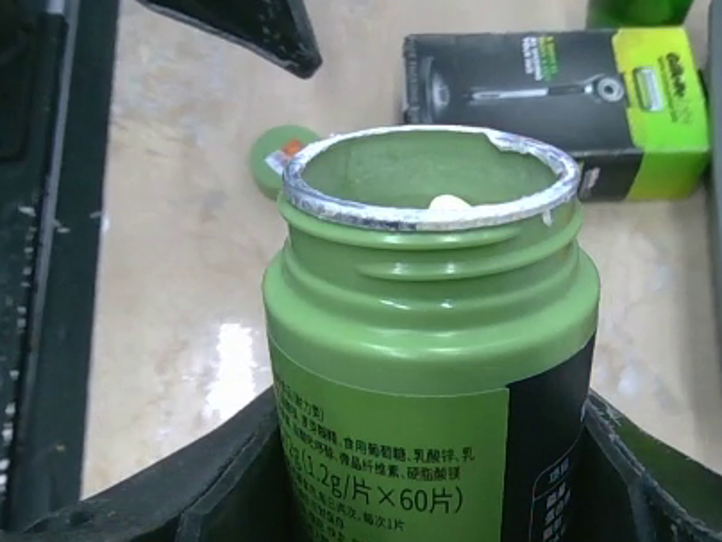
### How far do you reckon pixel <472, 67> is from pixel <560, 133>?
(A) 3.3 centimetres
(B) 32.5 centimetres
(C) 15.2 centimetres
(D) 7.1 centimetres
D

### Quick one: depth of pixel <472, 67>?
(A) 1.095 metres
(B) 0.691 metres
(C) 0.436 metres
C

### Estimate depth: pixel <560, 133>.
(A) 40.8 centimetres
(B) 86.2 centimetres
A

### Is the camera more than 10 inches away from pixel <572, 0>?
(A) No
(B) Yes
B

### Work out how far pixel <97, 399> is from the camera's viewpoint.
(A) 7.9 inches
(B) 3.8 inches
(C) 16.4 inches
C

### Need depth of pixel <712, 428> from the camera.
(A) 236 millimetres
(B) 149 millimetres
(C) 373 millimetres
C

